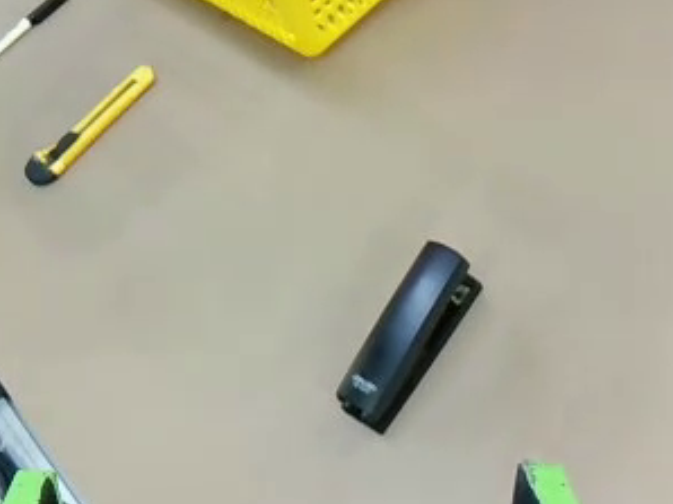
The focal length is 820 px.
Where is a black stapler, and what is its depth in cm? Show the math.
Location: (439, 290)
Endpoints: (353, 416), (459, 257)
Apparent size = √((459 − 353)² + (416 − 257)²) = 191 px
Physical size ≈ 11.6 cm
Depth = focal length × physical size ÷ apparent size = 820 × 11.6 ÷ 191 = 49.8 cm
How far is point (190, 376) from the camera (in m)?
0.559
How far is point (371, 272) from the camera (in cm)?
56.1
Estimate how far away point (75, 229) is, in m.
0.659
